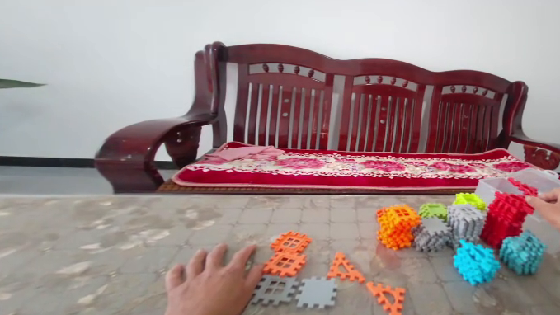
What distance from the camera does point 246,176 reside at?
101.7 centimetres

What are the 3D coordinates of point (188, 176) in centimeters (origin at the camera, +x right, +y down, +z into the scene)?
(-26.9, 7.5, 104.6)

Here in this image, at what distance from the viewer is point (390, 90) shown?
4.115 ft

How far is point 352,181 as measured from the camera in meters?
0.937

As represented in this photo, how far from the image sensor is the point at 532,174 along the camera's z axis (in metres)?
0.524

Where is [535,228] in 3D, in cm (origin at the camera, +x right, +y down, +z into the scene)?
(55.3, 22.6, 44.1)

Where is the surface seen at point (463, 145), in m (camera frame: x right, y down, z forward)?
(1.025, -0.078, 1.253)

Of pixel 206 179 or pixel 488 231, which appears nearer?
pixel 488 231

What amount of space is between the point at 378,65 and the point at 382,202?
1023mm

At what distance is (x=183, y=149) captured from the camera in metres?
1.241

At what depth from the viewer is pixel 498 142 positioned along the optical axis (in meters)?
1.210

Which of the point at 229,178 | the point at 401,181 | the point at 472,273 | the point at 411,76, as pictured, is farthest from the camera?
the point at 411,76

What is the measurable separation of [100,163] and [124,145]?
0.283ft

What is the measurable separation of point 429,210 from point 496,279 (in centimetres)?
19.5

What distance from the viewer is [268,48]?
1.291 m

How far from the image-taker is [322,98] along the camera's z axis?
52.24 inches

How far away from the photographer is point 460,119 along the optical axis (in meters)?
1.235

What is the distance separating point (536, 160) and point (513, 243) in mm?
1137

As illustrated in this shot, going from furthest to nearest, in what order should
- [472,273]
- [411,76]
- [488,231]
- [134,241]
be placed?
[411,76], [134,241], [488,231], [472,273]

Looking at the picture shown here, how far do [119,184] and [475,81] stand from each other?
162.1 centimetres

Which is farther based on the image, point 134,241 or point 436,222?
point 134,241

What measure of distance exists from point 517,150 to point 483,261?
133.3 centimetres

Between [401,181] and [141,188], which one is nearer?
[401,181]
